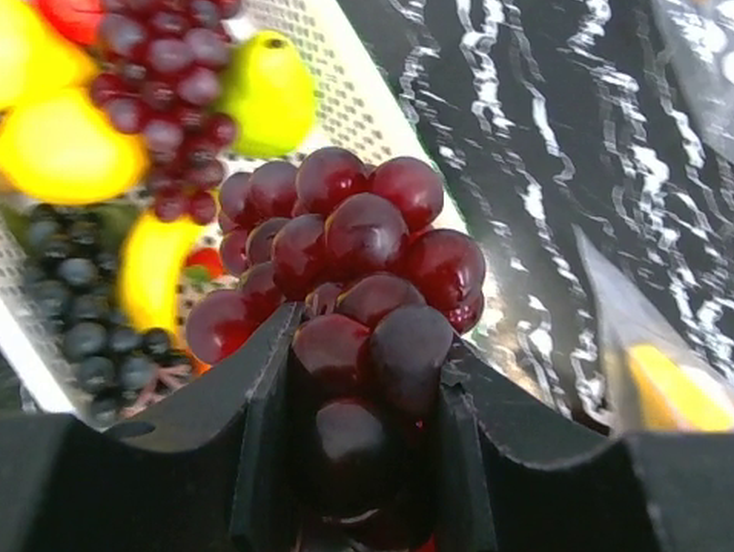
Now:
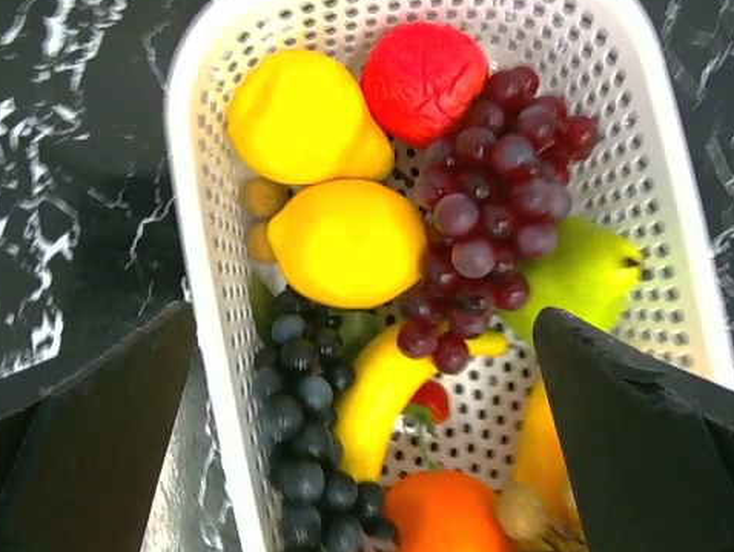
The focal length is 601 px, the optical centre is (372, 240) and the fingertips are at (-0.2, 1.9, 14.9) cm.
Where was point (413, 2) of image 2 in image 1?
out of view
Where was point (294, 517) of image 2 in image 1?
[82, 367]
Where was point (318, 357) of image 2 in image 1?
[73, 245]
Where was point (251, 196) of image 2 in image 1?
out of view
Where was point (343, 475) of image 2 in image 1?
[124, 327]
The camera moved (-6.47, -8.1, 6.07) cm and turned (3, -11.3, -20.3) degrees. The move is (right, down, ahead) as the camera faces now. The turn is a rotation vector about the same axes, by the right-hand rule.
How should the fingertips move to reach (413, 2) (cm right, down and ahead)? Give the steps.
In image 1: out of view, so can't triangulate
Estimated depth ≈ 31.7 cm
Right of the camera ≈ 2.2 cm
Down from the camera ≈ -12.7 cm
From the fingertips = (right, down, depth) − fingertips = (2.2, -12.7, 31.7) − (-0.2, 1.9, 14.9) = (2.4, -14.6, 16.8) cm
Would the fingertips close on that exact spot? no
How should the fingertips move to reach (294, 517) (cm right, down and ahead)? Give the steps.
In image 1: (82, 367)
Lens distortion: small
Without the rotation = (82, 367) rotated by (-3, 11.3, 20.3) degrees = (185, 307)
Parallax in y = 307 − 517 = -210 px
Pixels from centre = 307 − 240 = 67 px
Depth = (focal length × move down − pixels from centre × move ahead) ÷ parallax = (601 × (-8.1) − 67 × 6.07) ÷ (-210) = (-4868.1 − 406.69) ÷ (-210) = -5274.79 ÷ (-210) = 25.1 cm
Right of the camera = (x − centre x) × depth ÷ focal length = (294 − 372) × 25.1 ÷ 601 = -3.3 cm
Down from the camera = (y − centre y) × depth ÷ focal length = (517 − 240) × 25.1 ÷ 601 = 11.6 cm
From the fingertips = (right, down, depth) − fingertips = (-3.3, 11.6, 25.1) − (-0.2, 1.9, 14.9) = (-3.1, 9.7, 10.2) cm
Would the fingertips close on that exact spot? no
